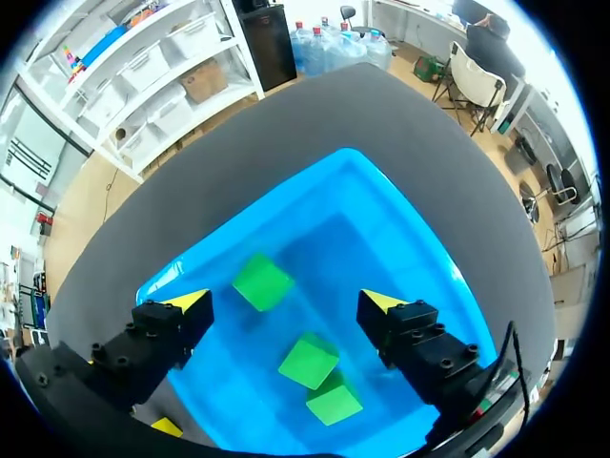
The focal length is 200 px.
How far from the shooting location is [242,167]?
20.6 cm

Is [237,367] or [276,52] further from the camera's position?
[276,52]

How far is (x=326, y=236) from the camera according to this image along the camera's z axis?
16.5 centimetres

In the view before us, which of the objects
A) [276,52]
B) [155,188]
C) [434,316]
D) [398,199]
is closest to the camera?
[434,316]

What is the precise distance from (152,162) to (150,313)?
1.57 m

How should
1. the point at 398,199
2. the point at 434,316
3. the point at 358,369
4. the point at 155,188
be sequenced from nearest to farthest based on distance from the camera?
the point at 434,316 → the point at 398,199 → the point at 358,369 → the point at 155,188

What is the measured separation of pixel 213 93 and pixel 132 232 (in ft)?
4.38

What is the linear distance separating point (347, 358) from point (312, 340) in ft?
0.12

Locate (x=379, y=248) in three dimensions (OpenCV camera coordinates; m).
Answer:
(0.065, 0.019, 0.141)

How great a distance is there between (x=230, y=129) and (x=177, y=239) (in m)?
0.15

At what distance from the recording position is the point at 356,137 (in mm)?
197

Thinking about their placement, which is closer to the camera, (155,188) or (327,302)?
(327,302)

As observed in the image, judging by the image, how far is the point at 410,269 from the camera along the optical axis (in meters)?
0.12

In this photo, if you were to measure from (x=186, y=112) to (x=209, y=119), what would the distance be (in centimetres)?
27.4

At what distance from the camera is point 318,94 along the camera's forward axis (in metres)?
0.23

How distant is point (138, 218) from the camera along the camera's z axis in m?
0.21

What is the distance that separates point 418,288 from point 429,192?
10.2 centimetres

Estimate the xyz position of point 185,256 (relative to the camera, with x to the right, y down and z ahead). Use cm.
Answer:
(-6.2, 1.9, 10.3)

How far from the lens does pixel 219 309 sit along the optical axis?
0.510 feet

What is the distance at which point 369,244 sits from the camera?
15.4cm

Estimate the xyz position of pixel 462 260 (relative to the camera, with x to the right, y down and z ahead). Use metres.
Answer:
(0.159, 0.036, 0.137)

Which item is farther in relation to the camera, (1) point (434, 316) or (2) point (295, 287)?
(2) point (295, 287)

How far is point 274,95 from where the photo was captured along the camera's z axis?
24.3 cm
